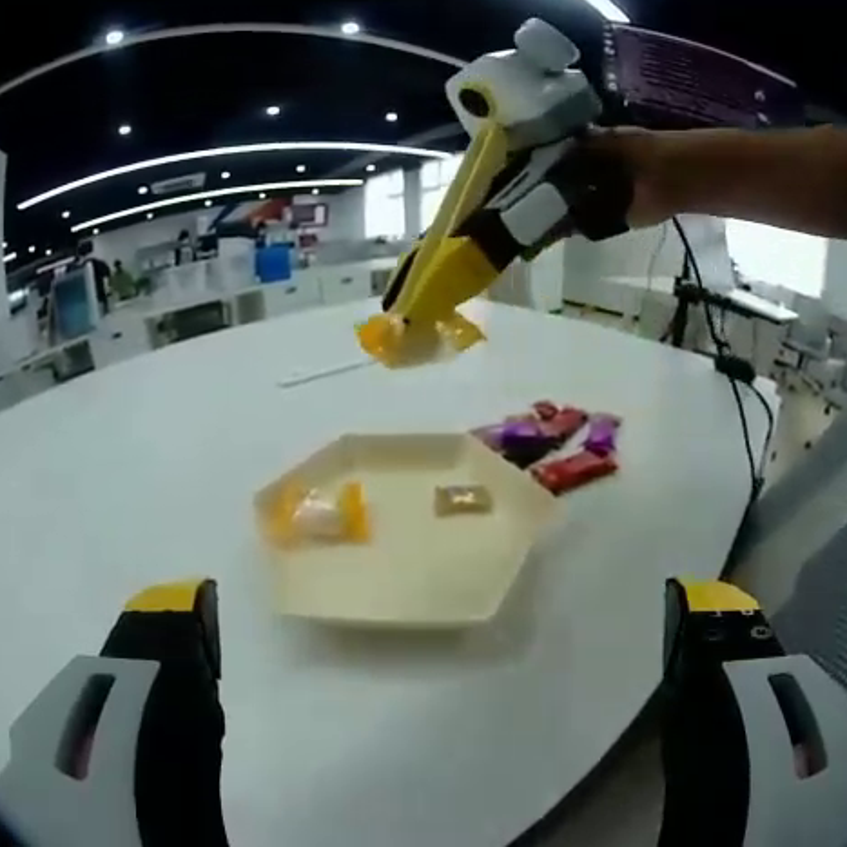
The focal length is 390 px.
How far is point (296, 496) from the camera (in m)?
0.291
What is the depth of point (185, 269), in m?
1.842
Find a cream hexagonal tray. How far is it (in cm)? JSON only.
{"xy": [470, 586], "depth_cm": 23.0}
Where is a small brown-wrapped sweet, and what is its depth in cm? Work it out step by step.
Location: (465, 503)
Endpoints: (434, 500), (492, 500)
Size in the image = 492 - 434 = 58 px
Physical size: about 4.7 cm
Depth = focal length * physical size / size in the image = 390 * 4.7 / 58 = 31.6 cm
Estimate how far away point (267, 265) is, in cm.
224.8
